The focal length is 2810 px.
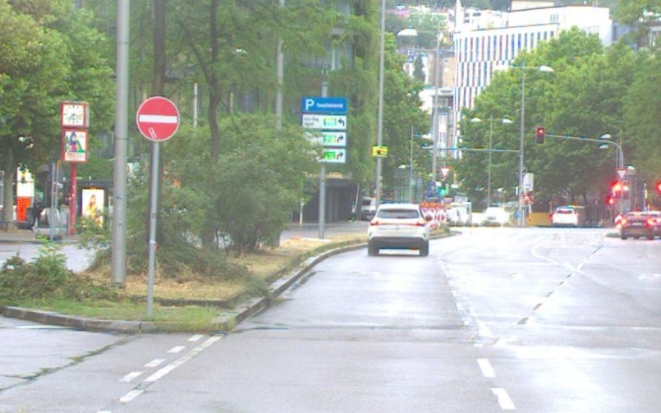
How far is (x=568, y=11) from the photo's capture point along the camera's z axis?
41989 mm

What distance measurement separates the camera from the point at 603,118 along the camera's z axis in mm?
41926

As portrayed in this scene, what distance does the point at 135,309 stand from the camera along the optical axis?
129ft

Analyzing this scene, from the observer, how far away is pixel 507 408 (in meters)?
23.5

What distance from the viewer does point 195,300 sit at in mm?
42300

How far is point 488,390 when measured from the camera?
85.0 feet

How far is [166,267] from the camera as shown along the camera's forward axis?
159ft

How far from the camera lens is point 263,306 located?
1644 inches

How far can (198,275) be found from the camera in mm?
48290
